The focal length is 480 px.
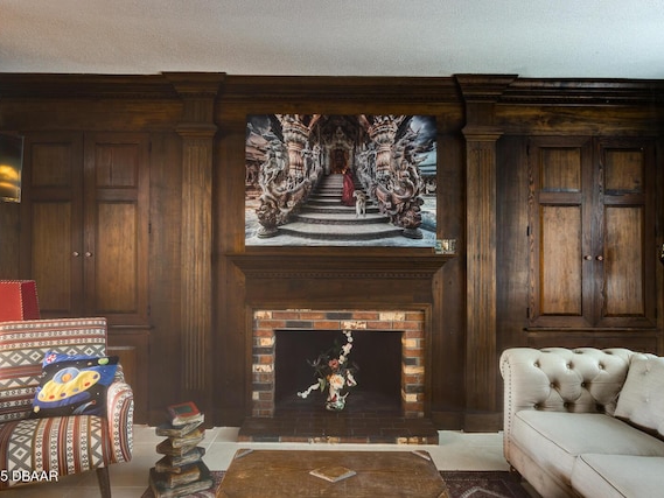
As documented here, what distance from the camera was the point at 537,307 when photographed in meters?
3.61

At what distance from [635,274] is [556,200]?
83cm

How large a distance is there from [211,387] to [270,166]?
1726mm

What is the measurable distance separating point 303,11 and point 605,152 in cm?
253

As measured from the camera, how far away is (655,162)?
11.9ft

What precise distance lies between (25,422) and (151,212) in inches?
67.5

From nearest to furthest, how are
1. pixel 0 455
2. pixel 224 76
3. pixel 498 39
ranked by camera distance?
pixel 0 455 < pixel 498 39 < pixel 224 76

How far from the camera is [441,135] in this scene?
3655 mm

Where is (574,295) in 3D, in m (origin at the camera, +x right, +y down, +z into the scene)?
(1.86, 0.36, 3.61)

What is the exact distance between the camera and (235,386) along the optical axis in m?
3.65

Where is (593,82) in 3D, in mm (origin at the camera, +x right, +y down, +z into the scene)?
(1970, -1257, 3555)

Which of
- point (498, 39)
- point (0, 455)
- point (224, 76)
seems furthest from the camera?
point (224, 76)

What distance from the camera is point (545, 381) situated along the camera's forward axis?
105 inches

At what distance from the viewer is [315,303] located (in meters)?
3.58

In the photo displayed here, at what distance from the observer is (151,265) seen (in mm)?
3642

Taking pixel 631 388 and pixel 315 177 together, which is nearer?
pixel 631 388

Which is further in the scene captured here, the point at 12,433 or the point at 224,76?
the point at 224,76

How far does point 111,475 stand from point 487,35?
3.46 meters

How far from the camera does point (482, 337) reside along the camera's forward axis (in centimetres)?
354

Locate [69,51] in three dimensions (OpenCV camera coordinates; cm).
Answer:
(-175, -132, 320)

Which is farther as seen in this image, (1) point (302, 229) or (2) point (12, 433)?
(1) point (302, 229)

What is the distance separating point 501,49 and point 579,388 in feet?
7.05

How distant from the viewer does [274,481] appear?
1.86m
